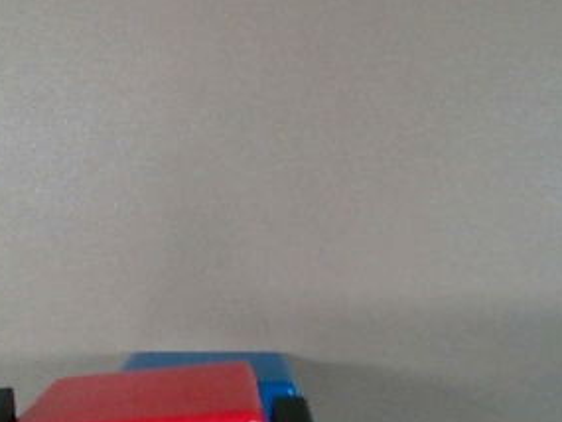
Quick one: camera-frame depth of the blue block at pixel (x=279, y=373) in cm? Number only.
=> 23.0
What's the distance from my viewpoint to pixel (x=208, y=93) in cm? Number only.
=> 24.4
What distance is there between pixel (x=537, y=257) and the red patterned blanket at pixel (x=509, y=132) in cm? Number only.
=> Not in view
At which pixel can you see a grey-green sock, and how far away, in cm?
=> Not found
